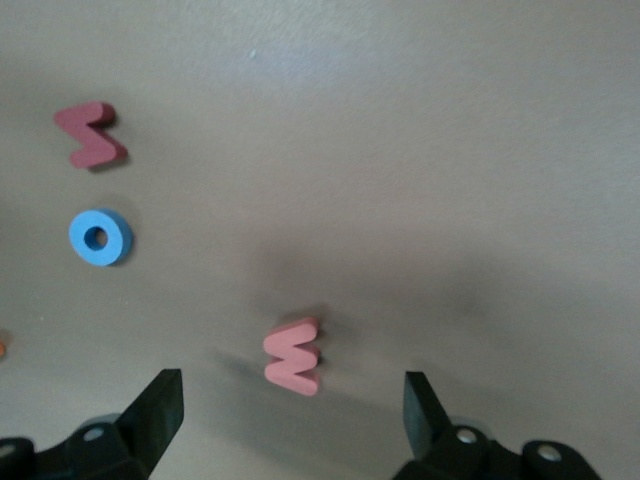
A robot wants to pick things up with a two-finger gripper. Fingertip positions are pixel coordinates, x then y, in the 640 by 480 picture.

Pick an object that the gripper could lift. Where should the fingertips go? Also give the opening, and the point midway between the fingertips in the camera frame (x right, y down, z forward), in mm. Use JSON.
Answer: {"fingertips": [[52, 149], [142, 122]], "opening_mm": 44, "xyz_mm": [-98, -45, 166]}

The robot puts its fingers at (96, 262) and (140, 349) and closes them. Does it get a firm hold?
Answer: No

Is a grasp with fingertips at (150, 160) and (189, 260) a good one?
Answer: No

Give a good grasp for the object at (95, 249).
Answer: [[59, 248], [155, 217]]

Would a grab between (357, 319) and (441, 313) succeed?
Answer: No

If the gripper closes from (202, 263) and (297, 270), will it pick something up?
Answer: No

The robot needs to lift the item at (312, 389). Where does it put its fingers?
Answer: [[245, 353], [341, 354]]

